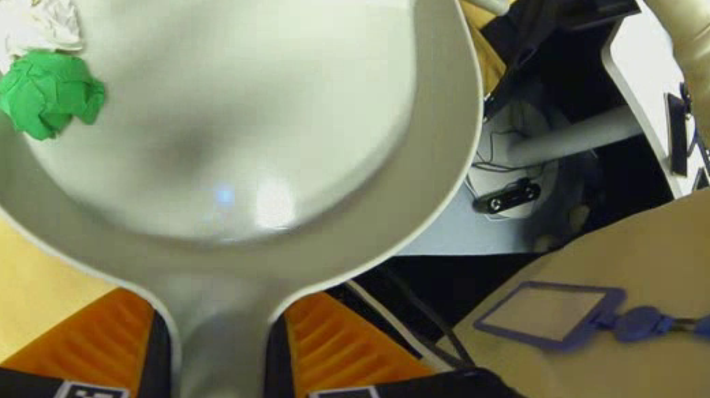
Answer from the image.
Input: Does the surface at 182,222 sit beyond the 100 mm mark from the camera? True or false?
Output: true
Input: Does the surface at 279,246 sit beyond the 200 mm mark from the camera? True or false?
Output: false
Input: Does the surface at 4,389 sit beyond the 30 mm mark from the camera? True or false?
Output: true
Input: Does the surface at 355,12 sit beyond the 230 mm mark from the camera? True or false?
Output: false
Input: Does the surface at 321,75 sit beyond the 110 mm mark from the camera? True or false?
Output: true
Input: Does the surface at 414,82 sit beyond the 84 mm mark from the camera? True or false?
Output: true
